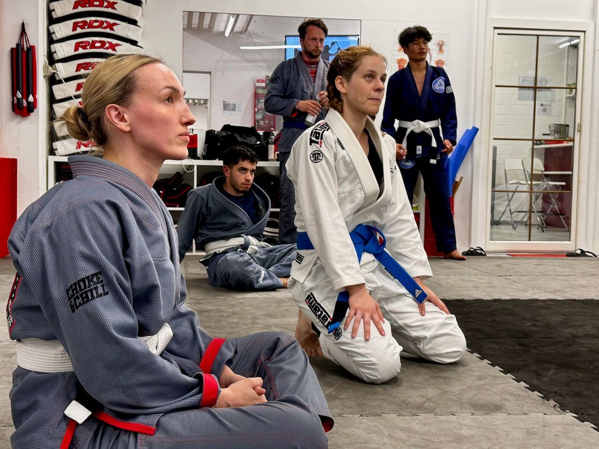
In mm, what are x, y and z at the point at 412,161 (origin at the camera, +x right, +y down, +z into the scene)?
(987, -554, 5512)

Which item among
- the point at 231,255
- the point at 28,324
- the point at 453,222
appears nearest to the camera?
the point at 28,324

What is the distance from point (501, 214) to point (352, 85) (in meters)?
4.56

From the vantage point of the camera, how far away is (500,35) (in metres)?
6.33

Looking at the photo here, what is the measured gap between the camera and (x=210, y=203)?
13.6 feet

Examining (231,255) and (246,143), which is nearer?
(231,255)

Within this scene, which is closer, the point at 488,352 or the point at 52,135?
the point at 488,352

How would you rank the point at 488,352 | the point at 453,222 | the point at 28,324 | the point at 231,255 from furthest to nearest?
1. the point at 453,222
2. the point at 231,255
3. the point at 488,352
4. the point at 28,324

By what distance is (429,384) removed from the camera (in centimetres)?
216

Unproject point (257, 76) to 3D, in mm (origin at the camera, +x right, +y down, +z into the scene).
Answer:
(-405, -1428, 6102)

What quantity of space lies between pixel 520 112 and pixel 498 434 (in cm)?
530

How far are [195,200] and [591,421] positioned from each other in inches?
113

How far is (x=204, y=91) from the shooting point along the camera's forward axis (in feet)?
19.9

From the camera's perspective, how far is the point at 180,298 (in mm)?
1410

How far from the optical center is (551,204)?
661 cm

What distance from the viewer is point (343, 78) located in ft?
7.91

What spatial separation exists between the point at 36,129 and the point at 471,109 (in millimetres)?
4097

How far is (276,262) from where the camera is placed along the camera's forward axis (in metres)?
4.41

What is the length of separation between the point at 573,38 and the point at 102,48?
4.63 meters

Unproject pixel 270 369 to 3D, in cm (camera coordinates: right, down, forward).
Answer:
(-7, 33, 143)

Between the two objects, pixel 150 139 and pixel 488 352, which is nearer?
pixel 150 139

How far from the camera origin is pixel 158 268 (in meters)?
1.20

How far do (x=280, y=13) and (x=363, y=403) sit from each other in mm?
4915
